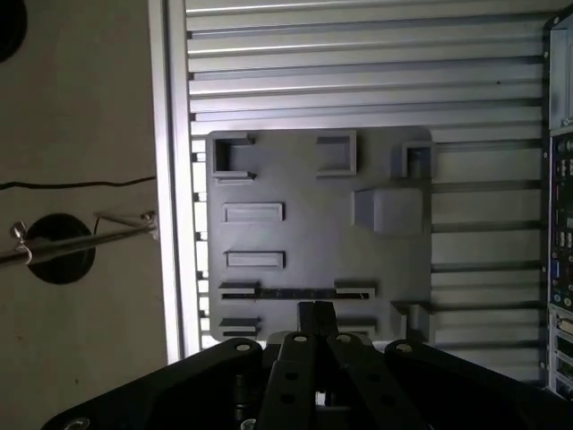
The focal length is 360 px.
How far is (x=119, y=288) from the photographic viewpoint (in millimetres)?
1158

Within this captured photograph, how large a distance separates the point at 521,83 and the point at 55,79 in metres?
1.306

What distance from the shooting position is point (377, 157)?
338 mm

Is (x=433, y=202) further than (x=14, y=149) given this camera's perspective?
No

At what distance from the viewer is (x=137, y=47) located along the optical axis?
111.7 cm

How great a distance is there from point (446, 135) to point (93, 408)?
0.349m

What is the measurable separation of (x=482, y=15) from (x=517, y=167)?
147 millimetres

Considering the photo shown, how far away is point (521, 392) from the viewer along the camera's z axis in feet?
0.273

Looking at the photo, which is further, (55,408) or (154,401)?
(55,408)

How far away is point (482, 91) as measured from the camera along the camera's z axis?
33.5 cm

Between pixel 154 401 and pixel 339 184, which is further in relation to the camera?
pixel 339 184

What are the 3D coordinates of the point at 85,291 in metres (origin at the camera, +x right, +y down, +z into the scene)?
(-0.669, 0.242, 1.165)

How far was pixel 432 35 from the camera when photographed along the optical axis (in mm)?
334

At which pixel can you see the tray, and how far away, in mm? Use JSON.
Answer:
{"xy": [295, 179], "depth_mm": 341}

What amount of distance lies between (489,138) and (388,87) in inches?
4.29

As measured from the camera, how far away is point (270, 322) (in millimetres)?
348

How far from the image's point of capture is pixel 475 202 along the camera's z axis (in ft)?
1.121

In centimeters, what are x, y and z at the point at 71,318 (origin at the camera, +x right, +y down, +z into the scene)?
(-72.5, 33.4, 117.6)
